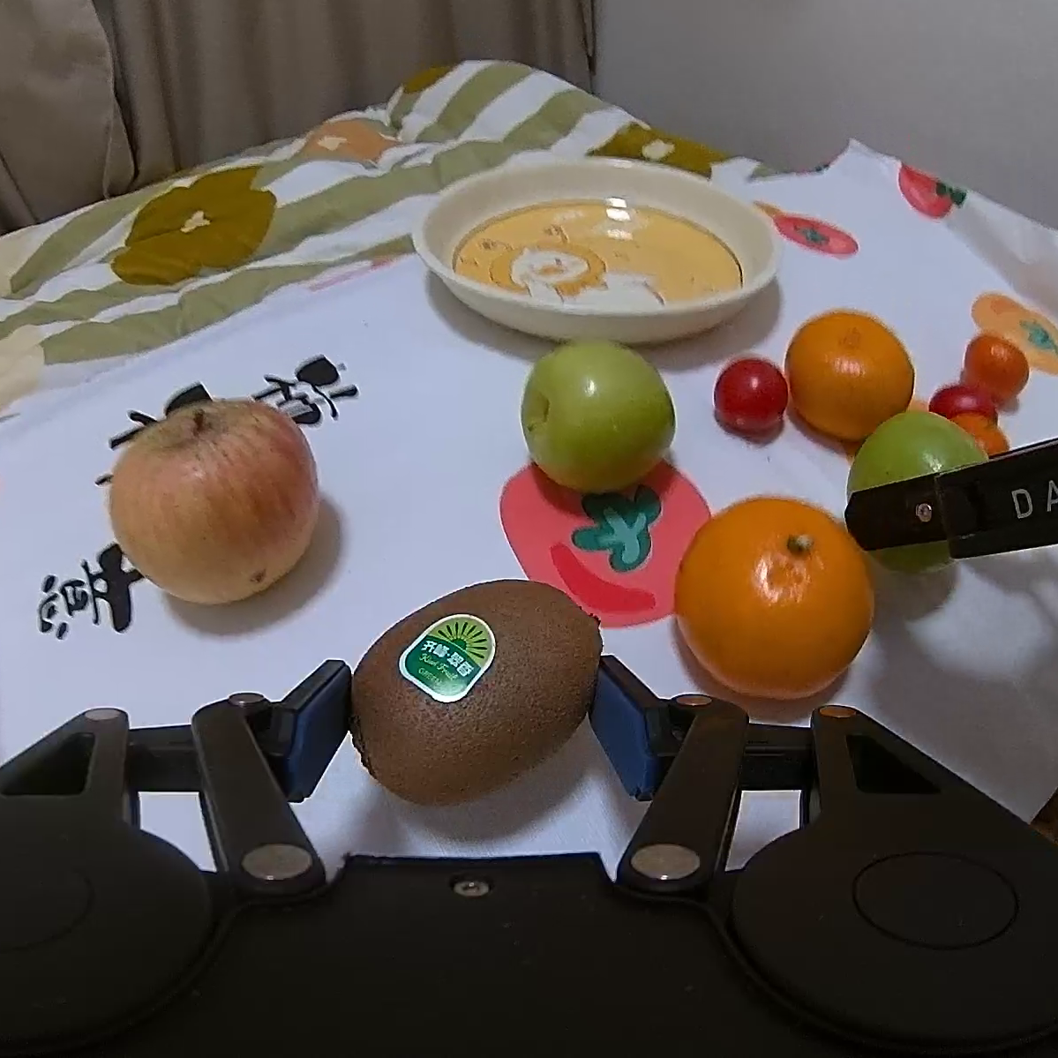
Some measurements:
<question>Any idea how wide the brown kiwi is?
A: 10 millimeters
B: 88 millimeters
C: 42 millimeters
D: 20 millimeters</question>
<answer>C</answer>
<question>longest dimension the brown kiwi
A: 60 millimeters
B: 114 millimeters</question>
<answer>A</answer>
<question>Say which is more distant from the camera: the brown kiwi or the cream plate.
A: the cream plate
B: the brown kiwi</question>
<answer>A</answer>
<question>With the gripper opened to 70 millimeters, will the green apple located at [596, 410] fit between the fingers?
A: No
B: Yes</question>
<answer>B</answer>
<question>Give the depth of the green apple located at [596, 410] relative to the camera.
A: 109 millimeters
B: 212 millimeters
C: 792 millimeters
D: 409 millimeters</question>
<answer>B</answer>
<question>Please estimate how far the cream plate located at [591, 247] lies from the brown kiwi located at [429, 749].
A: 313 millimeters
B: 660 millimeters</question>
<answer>A</answer>
